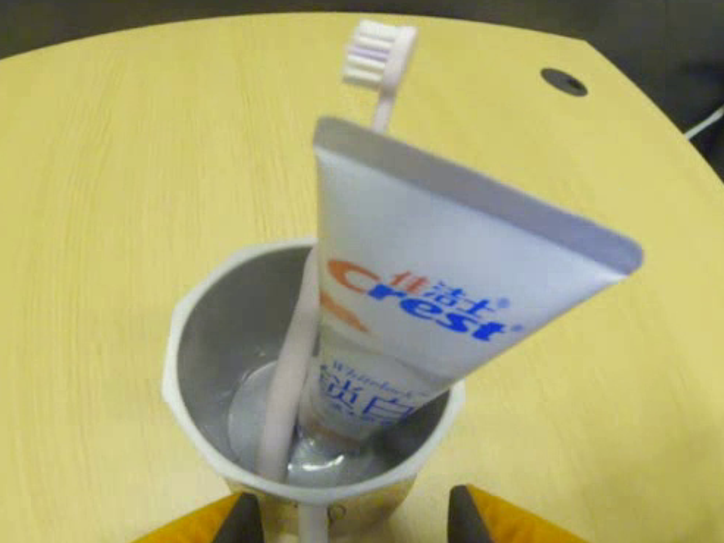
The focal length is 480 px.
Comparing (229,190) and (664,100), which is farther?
(664,100)

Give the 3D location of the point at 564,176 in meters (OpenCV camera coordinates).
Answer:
(0.165, -0.090, 0.353)

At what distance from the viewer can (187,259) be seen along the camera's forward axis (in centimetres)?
25.5

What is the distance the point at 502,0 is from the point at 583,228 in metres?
0.59

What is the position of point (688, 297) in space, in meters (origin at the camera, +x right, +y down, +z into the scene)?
(0.255, 0.017, 0.304)

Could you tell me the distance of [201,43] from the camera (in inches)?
15.57

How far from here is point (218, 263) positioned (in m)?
0.26

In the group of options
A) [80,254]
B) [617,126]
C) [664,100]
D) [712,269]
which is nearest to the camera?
[80,254]

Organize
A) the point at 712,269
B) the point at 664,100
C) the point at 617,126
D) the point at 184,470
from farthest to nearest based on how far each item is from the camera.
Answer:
the point at 664,100, the point at 617,126, the point at 712,269, the point at 184,470

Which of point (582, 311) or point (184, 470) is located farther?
point (582, 311)

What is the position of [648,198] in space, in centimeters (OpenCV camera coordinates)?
(25.7, -8.0, 36.4)

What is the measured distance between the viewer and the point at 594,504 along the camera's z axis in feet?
0.67

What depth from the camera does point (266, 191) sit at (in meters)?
0.29

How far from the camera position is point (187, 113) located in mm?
328

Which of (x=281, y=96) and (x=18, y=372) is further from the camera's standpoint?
(x=281, y=96)

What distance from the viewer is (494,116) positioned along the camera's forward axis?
38.3 cm

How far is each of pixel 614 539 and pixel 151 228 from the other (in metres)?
0.34

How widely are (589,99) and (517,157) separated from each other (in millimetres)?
195

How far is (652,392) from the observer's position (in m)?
0.25

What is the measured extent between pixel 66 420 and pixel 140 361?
54mm

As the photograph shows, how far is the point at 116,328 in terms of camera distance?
224 millimetres

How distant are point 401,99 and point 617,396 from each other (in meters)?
0.31

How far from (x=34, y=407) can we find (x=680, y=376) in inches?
15.59
